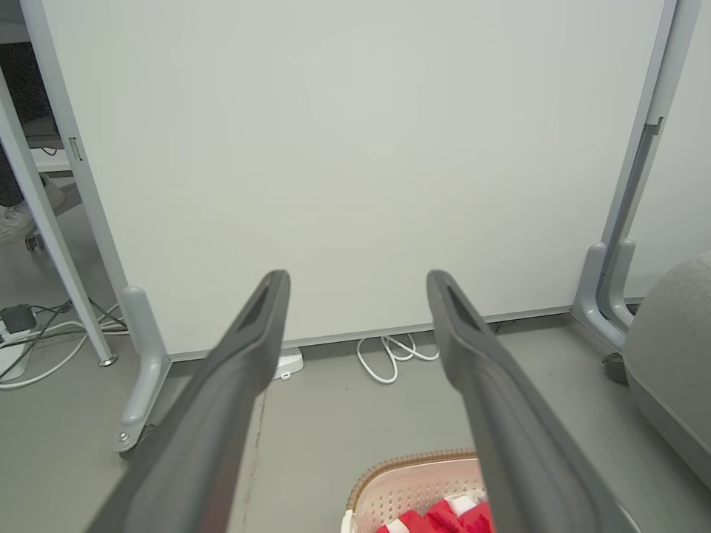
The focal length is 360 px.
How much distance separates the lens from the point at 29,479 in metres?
0.61

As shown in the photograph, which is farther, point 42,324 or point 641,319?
point 42,324

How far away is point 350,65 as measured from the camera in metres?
0.54

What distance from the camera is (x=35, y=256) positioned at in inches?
54.55

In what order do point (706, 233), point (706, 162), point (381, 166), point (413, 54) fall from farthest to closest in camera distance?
1. point (706, 233)
2. point (706, 162)
3. point (381, 166)
4. point (413, 54)

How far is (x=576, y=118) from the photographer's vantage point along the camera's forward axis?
2.045 feet

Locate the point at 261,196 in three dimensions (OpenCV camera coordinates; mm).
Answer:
(-160, -120, 620)

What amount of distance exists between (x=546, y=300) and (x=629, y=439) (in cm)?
30.9

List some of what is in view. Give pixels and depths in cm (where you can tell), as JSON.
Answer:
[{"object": "clothing", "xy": [444, 519]}, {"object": "basket", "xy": [414, 477], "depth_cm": 45.9}]

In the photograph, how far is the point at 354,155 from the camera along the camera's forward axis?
0.61 meters

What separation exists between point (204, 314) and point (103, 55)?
450 millimetres

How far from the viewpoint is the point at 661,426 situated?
1.842 ft

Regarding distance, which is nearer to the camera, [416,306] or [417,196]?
[417,196]

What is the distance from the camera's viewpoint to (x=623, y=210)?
2.421 feet

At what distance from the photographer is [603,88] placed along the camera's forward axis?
604mm

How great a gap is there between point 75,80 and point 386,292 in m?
0.61

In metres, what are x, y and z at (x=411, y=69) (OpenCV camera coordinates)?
(0.087, -0.310, 0.554)

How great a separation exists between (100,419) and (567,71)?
42.25 inches
